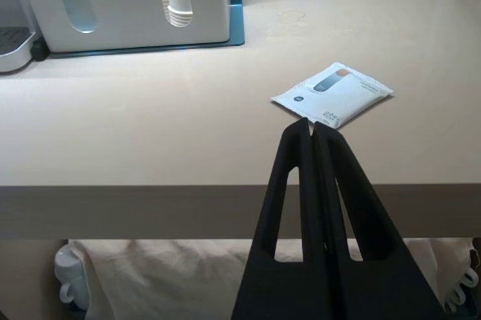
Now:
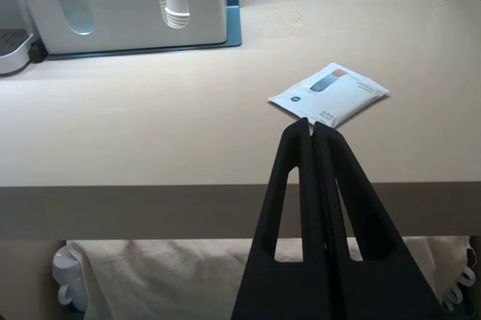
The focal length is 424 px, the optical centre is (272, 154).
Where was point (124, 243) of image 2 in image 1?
[127, 242]
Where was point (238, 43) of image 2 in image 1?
[241, 42]
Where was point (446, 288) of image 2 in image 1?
[448, 289]
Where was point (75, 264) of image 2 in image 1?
[77, 262]
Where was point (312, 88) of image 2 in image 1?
[315, 88]
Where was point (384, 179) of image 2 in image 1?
[385, 181]
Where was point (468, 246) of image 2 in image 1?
[471, 247]
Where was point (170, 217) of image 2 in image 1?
[172, 217]
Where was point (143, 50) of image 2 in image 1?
[146, 48]
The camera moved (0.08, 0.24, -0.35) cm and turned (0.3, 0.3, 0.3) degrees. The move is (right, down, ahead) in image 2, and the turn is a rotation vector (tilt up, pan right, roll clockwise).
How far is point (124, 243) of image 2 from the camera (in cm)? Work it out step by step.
Same point in image 1: (127, 242)
Lens distortion: small
Corrected for the turn = (127, 242) rotated by (-0.3, -0.3, -0.3) degrees = (125, 245)
Parallax in y = 245 - 243 = 2 px, too small to triangulate
Depth by eye ~ 76.3 cm
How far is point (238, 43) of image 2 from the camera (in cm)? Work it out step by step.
Same point in image 1: (241, 42)
Lens distortion: small
Corrected for the turn = (241, 42) rotated by (-0.3, -0.3, -0.3) degrees = (238, 44)
Parallax in y = 44 - 43 = 1 px, too small to triangulate
Depth by eye ~ 65.4 cm
